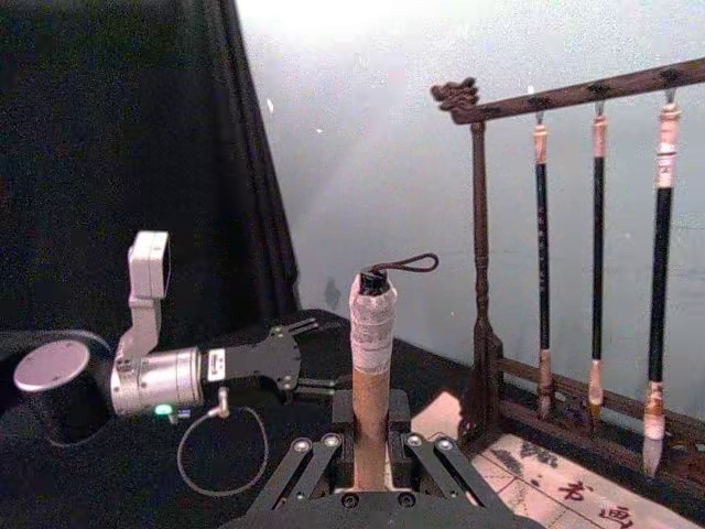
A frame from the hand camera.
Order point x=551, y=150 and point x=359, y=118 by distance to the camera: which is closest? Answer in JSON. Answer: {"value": "point x=551, y=150"}
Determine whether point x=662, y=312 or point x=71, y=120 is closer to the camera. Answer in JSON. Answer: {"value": "point x=662, y=312"}
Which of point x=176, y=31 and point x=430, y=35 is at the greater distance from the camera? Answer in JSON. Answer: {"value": "point x=176, y=31"}
